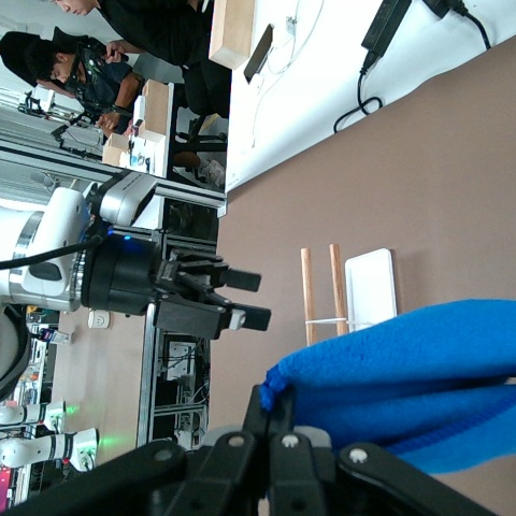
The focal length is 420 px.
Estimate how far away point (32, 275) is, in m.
0.346
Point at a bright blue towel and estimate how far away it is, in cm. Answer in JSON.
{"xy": [412, 384], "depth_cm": 17.0}
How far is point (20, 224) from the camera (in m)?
0.353
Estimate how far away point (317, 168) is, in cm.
94.9
